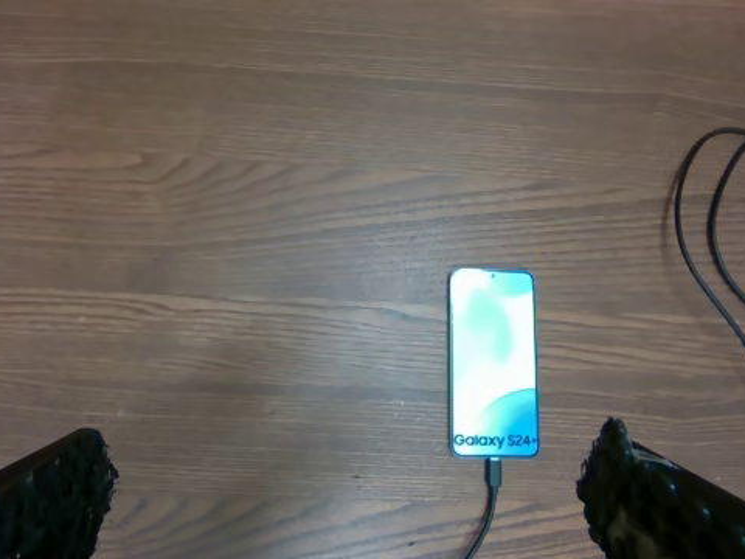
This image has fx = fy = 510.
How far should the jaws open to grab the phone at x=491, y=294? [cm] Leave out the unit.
7.6
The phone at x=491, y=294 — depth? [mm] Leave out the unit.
441
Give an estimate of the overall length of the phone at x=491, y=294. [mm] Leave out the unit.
158
